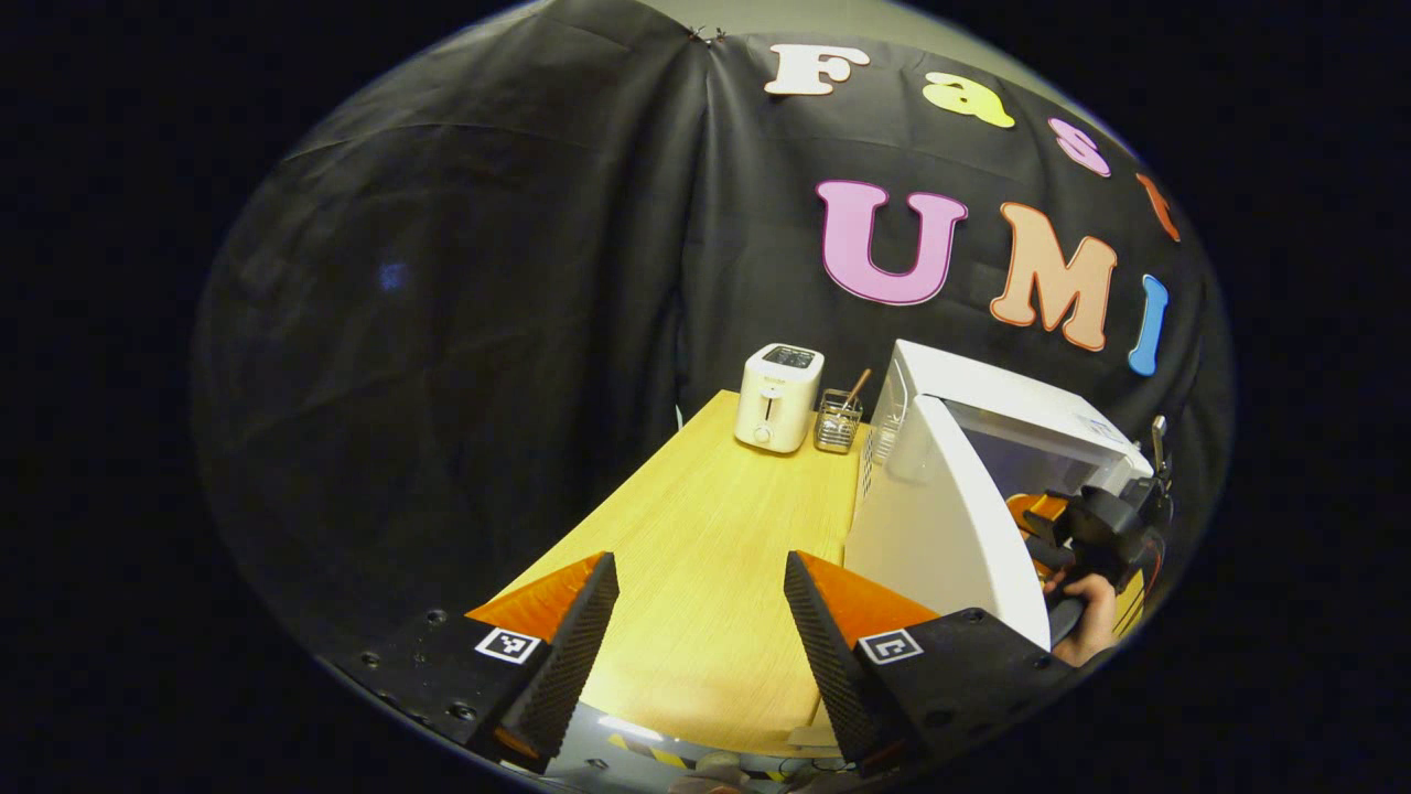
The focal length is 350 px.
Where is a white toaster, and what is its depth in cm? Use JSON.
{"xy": [778, 381], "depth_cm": 53.7}
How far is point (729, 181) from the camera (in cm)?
65.7
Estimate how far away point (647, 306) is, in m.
0.72
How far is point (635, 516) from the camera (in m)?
0.42
